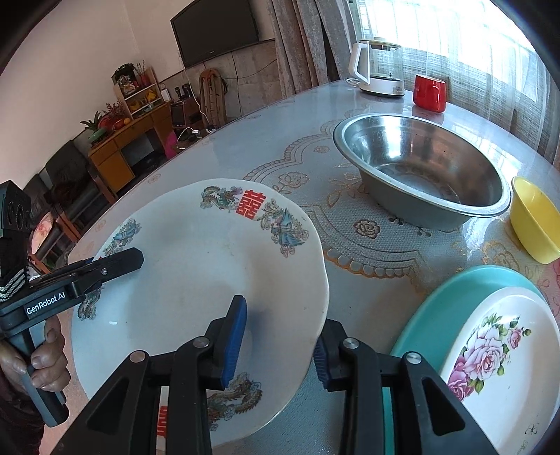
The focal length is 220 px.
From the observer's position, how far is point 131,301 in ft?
0.474

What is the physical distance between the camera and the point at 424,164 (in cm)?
18.8

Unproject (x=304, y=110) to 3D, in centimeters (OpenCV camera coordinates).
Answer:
(5.9, -27.4, 37.7)

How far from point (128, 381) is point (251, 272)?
0.102 m

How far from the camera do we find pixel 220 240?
162mm

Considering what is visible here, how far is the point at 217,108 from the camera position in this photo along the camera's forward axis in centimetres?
149.5

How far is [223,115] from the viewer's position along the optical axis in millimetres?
1511

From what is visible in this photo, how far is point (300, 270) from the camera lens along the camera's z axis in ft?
0.380

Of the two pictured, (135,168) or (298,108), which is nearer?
(298,108)

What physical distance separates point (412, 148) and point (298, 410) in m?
0.262

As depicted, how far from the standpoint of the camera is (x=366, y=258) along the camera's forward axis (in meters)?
0.146

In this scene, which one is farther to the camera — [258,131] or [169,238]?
[258,131]

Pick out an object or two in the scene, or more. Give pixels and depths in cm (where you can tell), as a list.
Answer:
- teal plate (452, 308): 9.7 cm
- table (305, 116): 35.2 cm
- red mug (429, 93): 30.3 cm
- kettle (378, 70)
- yellow bowl (536, 221)
- steel bowl (424, 175): 19.0 cm

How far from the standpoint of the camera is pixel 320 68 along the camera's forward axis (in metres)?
0.718

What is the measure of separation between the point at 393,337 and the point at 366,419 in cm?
8.2

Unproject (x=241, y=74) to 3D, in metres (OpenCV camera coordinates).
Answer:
(-0.247, -1.248, 1.197)

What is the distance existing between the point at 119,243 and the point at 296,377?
17.9 centimetres

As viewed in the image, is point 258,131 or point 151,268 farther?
point 258,131
